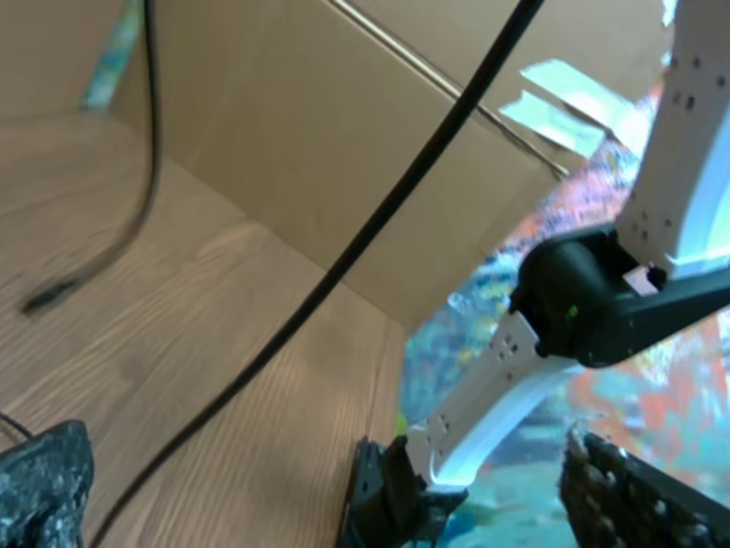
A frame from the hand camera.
What distance separates pixel (224,49) from the camera? -> about 36.0 in
What is the distance between the camera and pixel (216,490)? -> about 20.5 in
Between pixel (216,490) and pixel (650,455), what's the distance? -> about 40.6 in
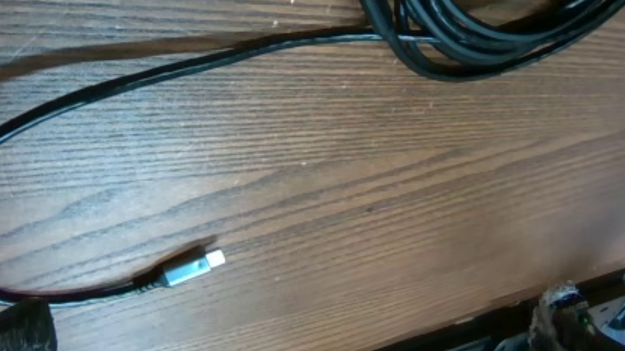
What distance separates pixel (41,27) from the camera? -> about 5.6 in
What is the distance between the camera and pixel (73,149)? -> about 6.8 in
Between pixel (178,320) and pixel (453,323), what's the distance? -> about 10.4 in
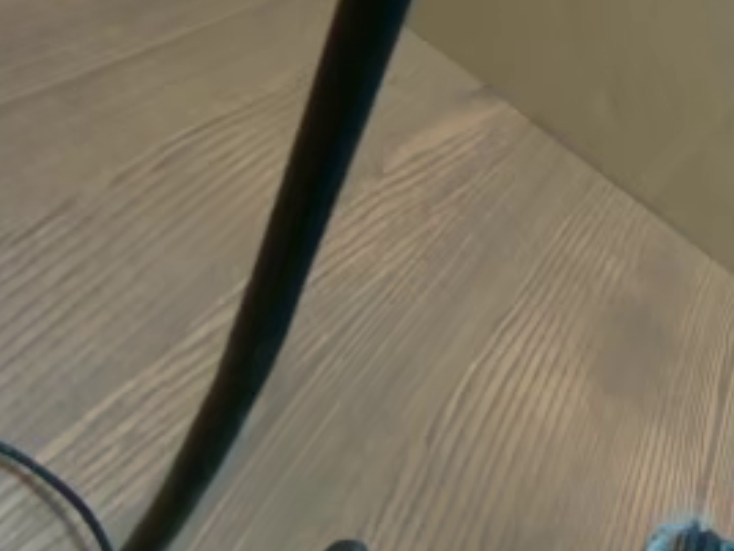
What distance separates pixel (119,248) from the camera? -> about 24.4 in
What is the distance between the camera and pixel (26,305)? -> about 22.1 in
Between pixel (609,6) and pixel (327,527), what's the distance? -> about 23.9 in
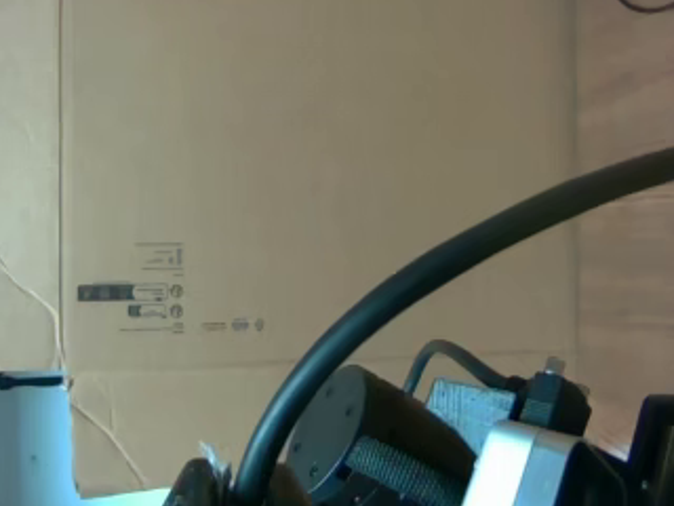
What distance separates pixel (251,144) from the camera? -> about 34.6 in
What is the distance between the camera and pixel (365,232)? -> about 35.9 in
Between pixel (9,154) and pixel (131,22), what's the distance? -> about 9.0 in
